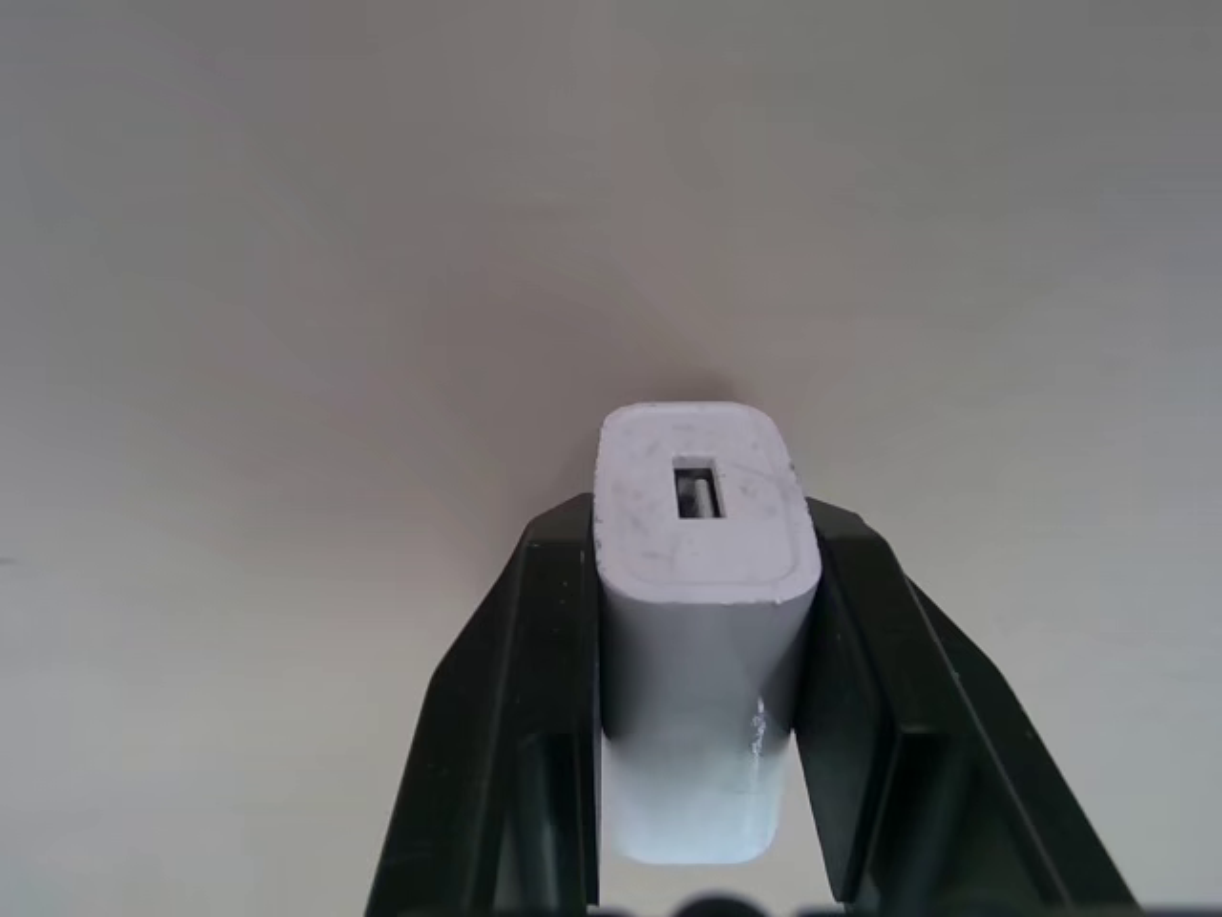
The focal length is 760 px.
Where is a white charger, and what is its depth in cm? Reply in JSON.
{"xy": [699, 631], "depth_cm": 7.1}
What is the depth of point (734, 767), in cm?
8.3
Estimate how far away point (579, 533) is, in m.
0.080
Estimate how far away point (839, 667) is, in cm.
6.9
